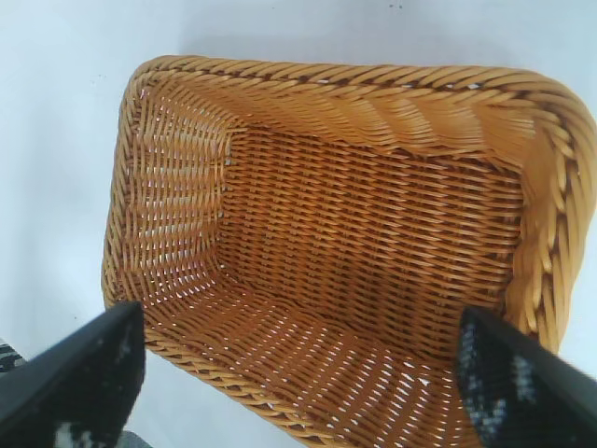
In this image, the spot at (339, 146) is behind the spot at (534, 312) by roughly 5 inches.
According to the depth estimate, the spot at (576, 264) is 7 inches from the camera.
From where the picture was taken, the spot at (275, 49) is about 13 inches away.
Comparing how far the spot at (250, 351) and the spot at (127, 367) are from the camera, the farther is the spot at (250, 351).
